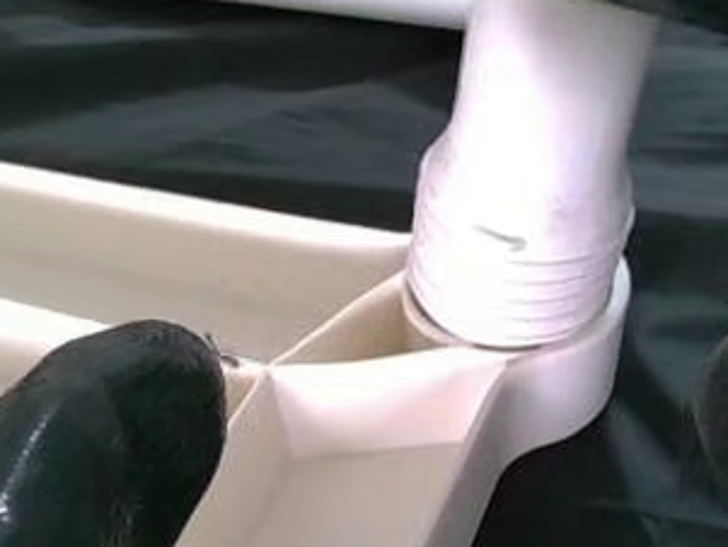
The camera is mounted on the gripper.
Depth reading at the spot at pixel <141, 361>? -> Approximately 8.6 cm
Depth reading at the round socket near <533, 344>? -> Approximately 22.6 cm
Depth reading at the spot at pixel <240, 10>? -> Approximately 41.2 cm
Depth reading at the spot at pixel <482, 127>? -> Approximately 20.6 cm
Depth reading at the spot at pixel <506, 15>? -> Approximately 18.9 cm
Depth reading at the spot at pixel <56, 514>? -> Approximately 6.5 cm
